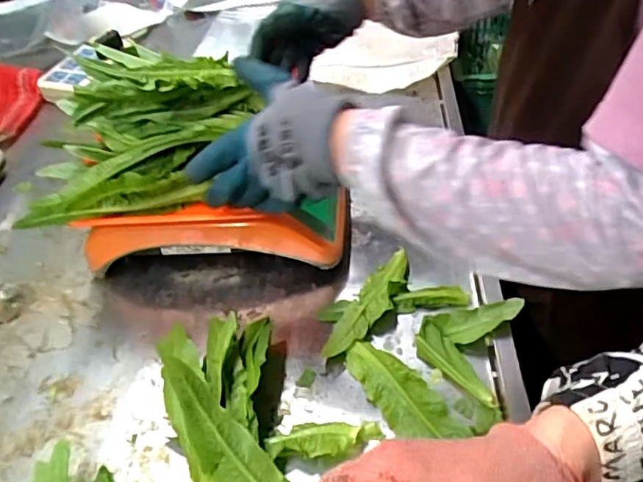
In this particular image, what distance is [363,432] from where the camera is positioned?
18.95 inches

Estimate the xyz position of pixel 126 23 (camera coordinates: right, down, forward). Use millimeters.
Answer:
(-385, -429, 1087)

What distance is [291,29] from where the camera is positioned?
1.919 ft

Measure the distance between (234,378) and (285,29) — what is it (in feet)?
1.181

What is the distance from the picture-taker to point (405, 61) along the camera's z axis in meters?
0.889

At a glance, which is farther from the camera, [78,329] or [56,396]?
[78,329]

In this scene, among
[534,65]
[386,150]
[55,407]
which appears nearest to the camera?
[386,150]

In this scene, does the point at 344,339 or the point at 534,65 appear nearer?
the point at 534,65

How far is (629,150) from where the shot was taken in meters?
0.315

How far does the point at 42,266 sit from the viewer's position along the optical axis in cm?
65.8

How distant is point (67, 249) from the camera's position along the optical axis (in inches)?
26.71

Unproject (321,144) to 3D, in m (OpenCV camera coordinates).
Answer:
(0.000, -0.073, 0.415)

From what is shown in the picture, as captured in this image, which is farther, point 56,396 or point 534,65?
point 56,396

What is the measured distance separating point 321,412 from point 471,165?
267mm

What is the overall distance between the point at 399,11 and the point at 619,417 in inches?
19.17

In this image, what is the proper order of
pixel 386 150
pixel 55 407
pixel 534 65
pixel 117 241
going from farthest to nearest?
pixel 117 241 → pixel 55 407 → pixel 534 65 → pixel 386 150

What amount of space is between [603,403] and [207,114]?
41.0 centimetres

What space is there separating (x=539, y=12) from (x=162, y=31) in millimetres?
855

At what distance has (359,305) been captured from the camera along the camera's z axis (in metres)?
0.574

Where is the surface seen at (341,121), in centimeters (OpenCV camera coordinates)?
(1.4, -8.7, 40.1)

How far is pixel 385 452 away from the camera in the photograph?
0.931 ft

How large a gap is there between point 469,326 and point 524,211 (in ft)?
0.712

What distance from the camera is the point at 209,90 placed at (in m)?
0.518
